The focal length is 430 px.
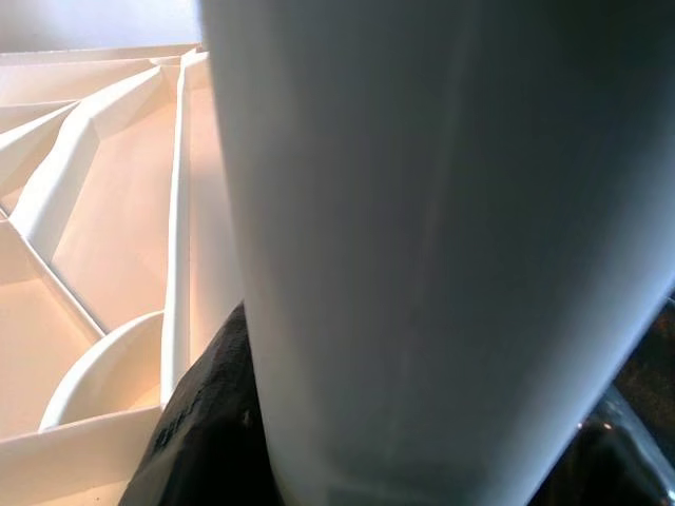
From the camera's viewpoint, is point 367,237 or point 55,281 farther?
point 55,281

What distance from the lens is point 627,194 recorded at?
0.04 m

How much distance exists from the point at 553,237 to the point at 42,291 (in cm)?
17.0

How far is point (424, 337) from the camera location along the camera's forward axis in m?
0.05

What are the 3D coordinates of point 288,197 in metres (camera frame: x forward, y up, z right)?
(0.050, 0.006, -0.006)

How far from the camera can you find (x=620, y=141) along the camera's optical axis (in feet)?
0.14

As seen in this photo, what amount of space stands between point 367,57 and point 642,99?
0.03 meters

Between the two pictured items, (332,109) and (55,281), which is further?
(55,281)

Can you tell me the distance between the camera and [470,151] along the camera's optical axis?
4.1 cm

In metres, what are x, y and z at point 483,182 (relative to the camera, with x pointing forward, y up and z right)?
(0.042, 0.007, 0.015)

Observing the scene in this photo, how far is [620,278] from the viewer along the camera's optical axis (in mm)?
51

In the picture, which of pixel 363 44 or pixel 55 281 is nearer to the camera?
pixel 363 44

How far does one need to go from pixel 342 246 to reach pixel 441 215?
0.039 feet

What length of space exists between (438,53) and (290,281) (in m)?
0.03

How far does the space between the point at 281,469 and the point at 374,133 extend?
4.9 centimetres

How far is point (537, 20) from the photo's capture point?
37 mm

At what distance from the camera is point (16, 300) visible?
0.15 metres

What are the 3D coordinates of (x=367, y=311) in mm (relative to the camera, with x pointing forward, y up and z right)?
(51, -8, 4)

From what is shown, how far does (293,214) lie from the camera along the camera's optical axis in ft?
0.17

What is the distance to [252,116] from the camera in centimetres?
5.1
